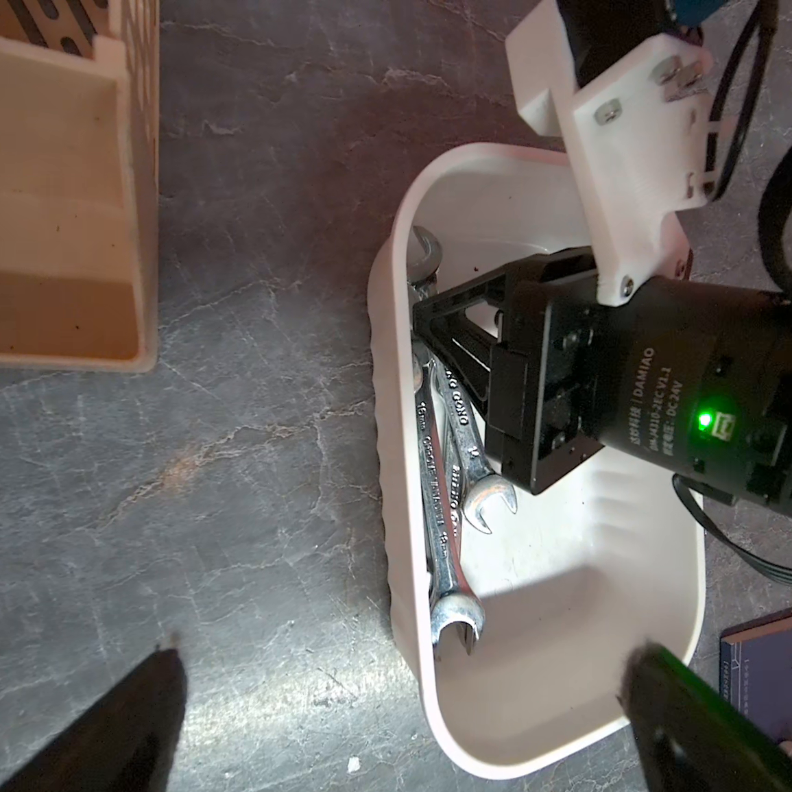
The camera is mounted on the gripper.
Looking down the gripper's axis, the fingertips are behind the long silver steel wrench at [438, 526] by 12.7 cm.
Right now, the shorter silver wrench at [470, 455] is 16.2 cm from the gripper tips.
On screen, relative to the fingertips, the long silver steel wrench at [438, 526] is higher.
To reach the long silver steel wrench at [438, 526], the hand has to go right.
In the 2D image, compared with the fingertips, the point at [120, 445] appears higher.
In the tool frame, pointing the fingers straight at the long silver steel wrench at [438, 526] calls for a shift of 1.7 cm right and 7.3 cm down.
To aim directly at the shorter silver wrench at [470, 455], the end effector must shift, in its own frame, down.
